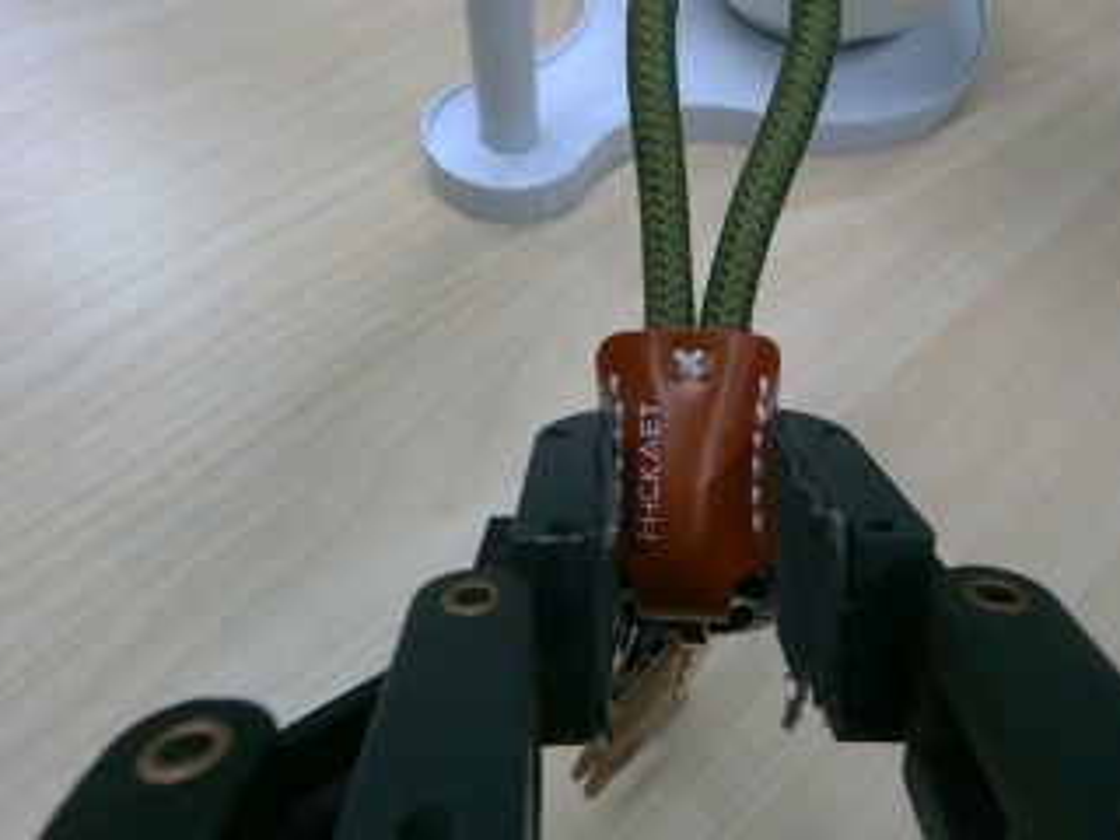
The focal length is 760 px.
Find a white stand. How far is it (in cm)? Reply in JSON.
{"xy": [509, 180], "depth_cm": 24.6}
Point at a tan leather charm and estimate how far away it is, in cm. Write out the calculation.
Location: (684, 376)
Endpoints: (689, 330), (689, 617)
Size in the image = 617 - 330 = 287 px
Actual size ≈ 3.3 cm
Distance from the camera = focal length * actual size / size in the image = 760 * 3.3 / 287 = 8.7 cm
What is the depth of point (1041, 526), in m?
0.217
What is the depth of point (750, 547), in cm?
8.9
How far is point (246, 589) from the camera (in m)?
0.191
